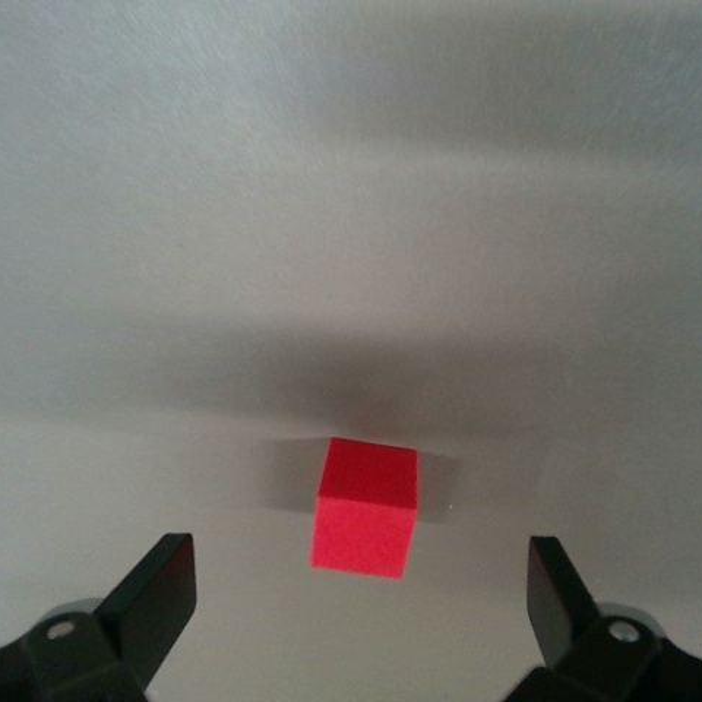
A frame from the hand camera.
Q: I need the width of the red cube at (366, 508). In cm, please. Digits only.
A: 3.3
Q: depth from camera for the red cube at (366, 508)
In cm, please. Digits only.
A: 19.3
